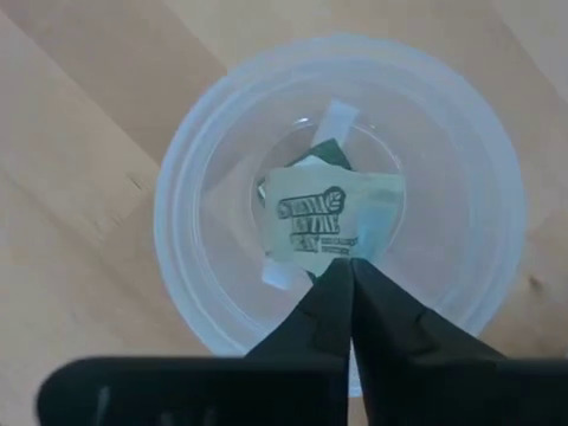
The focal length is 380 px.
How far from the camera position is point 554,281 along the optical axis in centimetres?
15.9

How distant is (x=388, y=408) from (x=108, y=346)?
14.7 cm

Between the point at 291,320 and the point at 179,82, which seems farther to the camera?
the point at 179,82

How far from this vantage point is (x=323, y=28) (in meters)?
0.146

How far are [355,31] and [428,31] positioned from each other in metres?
0.029

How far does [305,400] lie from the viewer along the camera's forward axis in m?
0.034

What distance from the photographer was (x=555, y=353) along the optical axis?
0.167m

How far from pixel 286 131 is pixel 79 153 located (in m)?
0.084

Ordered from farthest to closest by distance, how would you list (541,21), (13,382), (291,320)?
(13,382)
(541,21)
(291,320)

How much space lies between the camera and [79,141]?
0.524ft

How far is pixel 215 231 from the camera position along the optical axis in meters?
0.163

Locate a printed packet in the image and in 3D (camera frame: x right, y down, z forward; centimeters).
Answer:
[330,225], at (1.5, 0.4, 12.1)

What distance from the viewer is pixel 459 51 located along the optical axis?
0.145 metres

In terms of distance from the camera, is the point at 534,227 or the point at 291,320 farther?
the point at 534,227

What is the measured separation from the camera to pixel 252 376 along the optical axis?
3.4 cm

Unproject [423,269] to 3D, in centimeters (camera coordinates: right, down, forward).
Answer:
(6.1, 2.5, 16.5)

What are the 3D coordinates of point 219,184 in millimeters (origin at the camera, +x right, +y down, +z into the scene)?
(-26, -12, 159)
